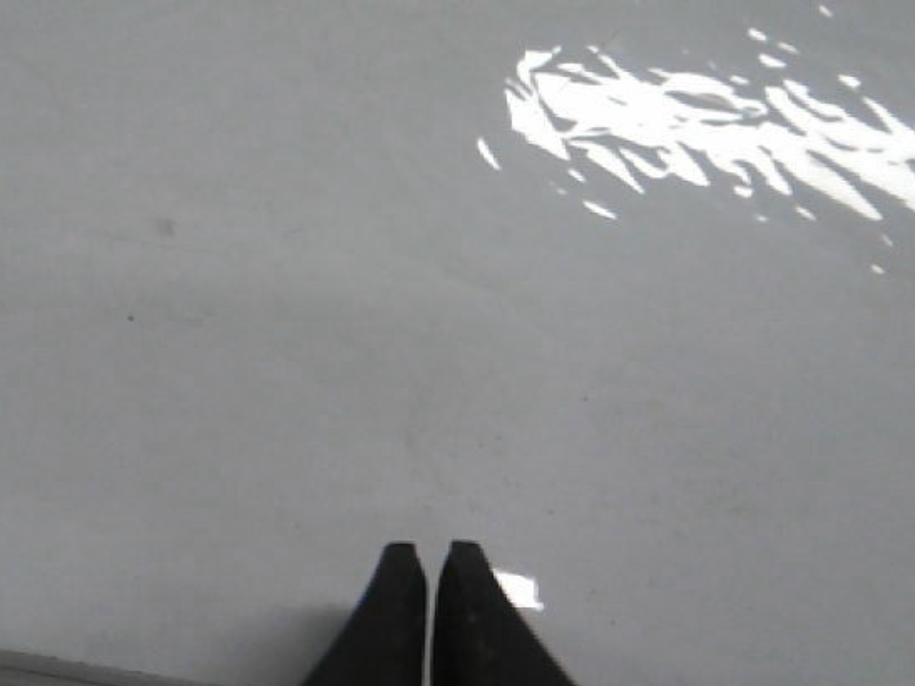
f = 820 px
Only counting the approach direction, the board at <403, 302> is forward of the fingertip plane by 5.5 cm.
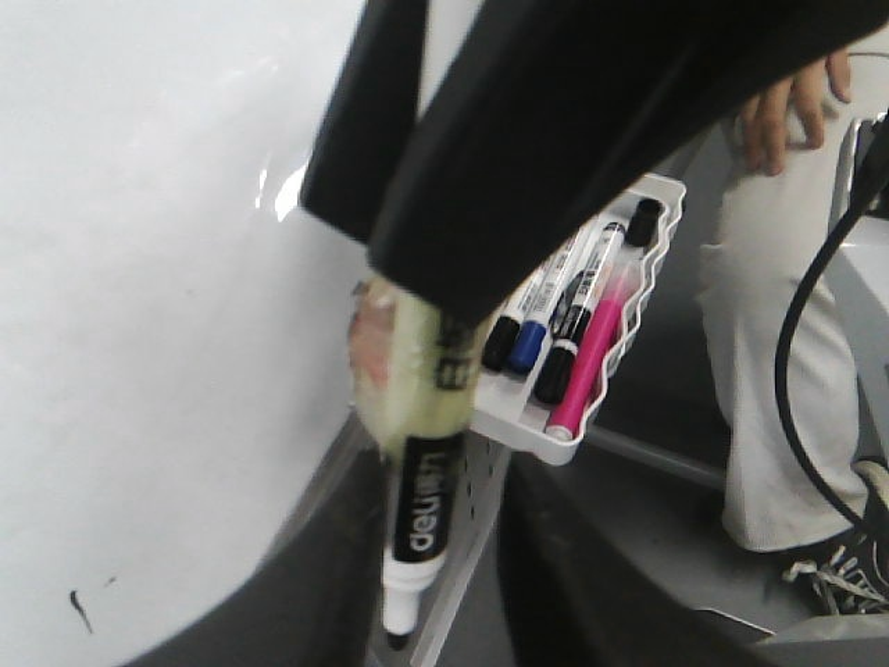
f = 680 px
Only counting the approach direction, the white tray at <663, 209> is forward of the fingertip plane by 40.8 cm.
